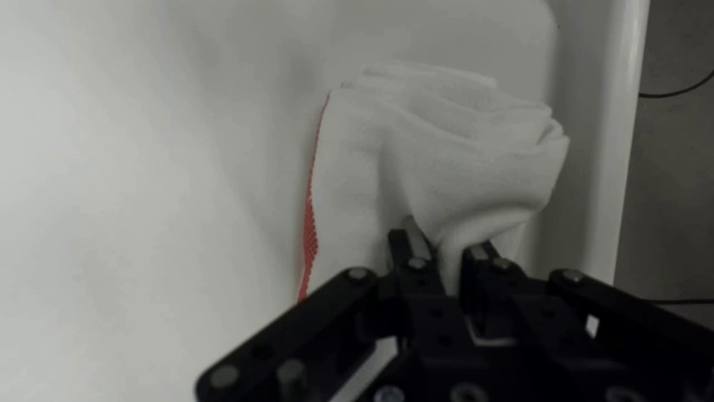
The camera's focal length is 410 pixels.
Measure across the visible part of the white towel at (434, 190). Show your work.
Actual size ≈ 9.4 cm
Opposite edges: (310, 174), (544, 205)
Size in the image = √((544 − 310)² + (205 − 174)²) = 236 px
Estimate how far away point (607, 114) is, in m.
0.185
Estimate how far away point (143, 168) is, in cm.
20.5
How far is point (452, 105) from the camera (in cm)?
16.8
